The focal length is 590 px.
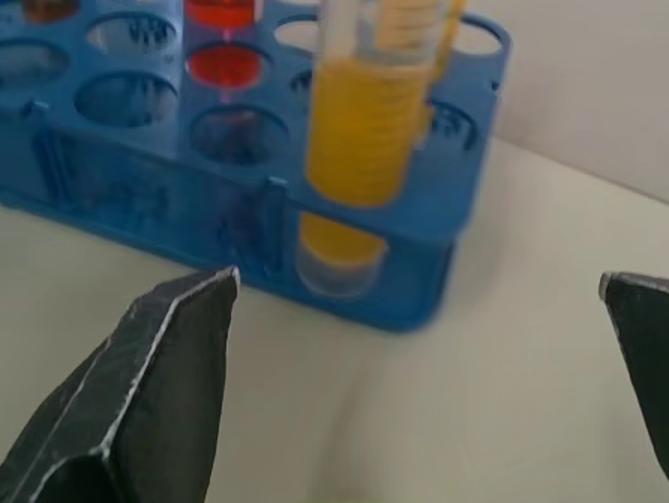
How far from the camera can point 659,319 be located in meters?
0.08

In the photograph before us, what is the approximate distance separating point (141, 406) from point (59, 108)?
5.49 inches

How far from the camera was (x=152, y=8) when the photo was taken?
0.21 m

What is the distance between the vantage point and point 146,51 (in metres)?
0.21

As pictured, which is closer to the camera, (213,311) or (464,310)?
(213,311)

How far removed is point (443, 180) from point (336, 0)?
0.217 ft

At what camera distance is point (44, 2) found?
0.21m

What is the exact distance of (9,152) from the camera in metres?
0.19

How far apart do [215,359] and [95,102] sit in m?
0.13

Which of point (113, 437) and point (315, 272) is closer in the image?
point (113, 437)

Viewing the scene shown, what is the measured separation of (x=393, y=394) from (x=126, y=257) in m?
0.10

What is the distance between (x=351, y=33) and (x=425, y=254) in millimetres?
68

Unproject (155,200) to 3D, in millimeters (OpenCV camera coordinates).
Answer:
(-56, -16, 190)

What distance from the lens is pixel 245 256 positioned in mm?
194

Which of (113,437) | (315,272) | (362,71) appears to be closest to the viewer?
(113,437)

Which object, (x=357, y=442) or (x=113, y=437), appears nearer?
(x=113, y=437)

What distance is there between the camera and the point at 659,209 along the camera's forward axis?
23.8 cm

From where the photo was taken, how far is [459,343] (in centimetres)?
18.9

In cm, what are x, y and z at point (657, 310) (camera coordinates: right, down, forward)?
(4.6, 0.8, 8.2)

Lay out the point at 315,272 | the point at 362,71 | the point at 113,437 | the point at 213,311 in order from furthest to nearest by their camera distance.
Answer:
the point at 315,272, the point at 362,71, the point at 213,311, the point at 113,437

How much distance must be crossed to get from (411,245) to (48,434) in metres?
0.11

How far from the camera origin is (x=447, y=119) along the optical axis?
0.20 meters

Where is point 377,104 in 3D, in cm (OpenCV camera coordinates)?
(1.0, -3.5, 14.0)
